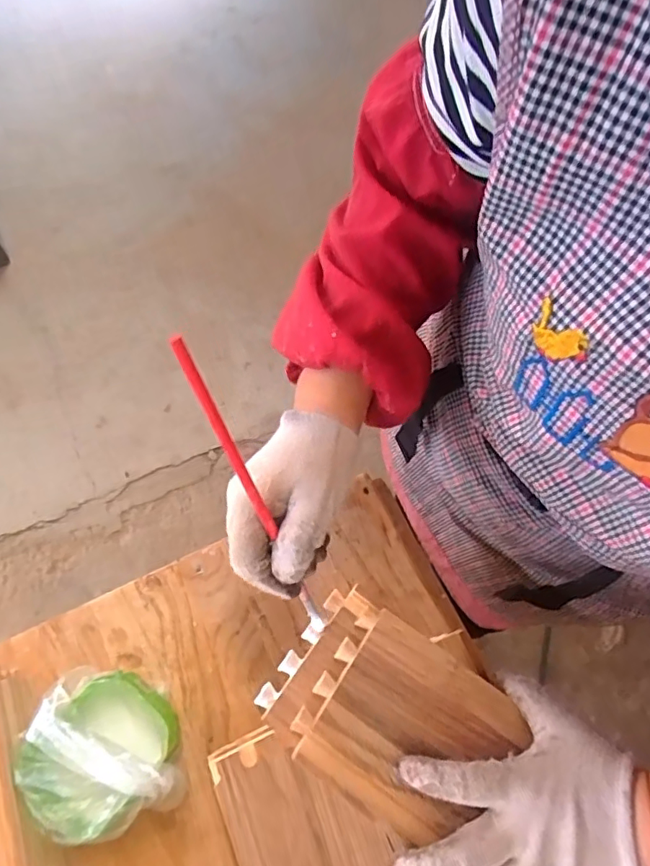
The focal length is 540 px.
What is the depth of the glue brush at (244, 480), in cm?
33.4
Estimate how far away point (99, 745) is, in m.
0.36
